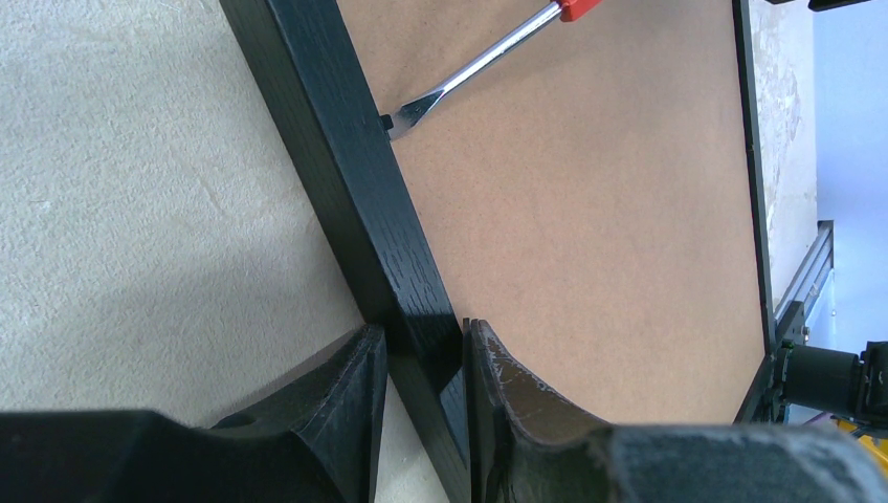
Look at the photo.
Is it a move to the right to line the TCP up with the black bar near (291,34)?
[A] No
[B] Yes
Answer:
A
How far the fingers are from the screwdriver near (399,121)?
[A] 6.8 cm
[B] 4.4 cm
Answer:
A
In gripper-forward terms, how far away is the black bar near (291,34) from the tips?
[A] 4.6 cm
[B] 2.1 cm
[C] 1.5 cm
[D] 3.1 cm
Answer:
D
